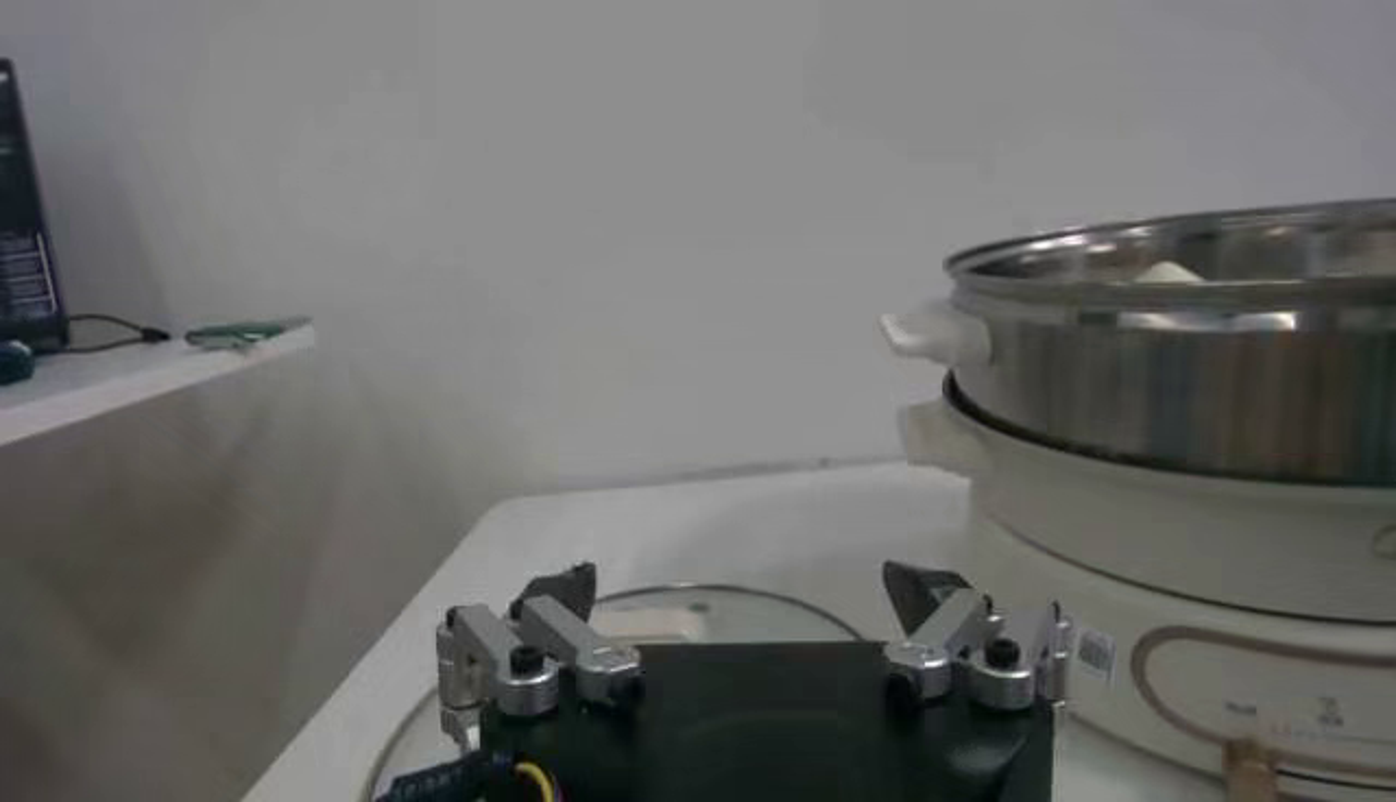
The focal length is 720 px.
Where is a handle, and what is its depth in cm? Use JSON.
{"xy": [943, 334], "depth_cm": 34.8}
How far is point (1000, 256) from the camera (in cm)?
44.9
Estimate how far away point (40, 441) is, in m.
0.803
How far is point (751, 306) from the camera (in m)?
0.685
